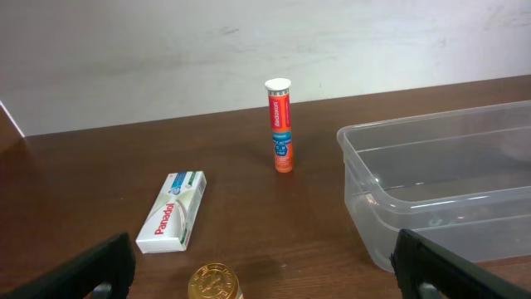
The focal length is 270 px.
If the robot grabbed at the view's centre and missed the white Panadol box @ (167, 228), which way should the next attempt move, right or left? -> Left
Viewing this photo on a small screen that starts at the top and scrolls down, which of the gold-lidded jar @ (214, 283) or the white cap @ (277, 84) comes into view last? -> The gold-lidded jar
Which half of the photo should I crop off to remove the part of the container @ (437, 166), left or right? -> Right
